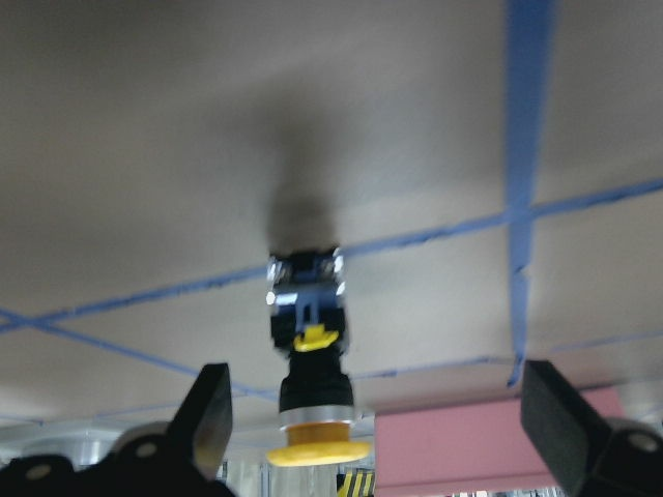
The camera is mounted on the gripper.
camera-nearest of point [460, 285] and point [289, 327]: Point [289, 327]
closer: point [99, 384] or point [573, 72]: Point [573, 72]
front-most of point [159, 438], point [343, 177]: Point [159, 438]
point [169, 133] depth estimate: 12.6 cm
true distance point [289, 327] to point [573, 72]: 12.4 cm
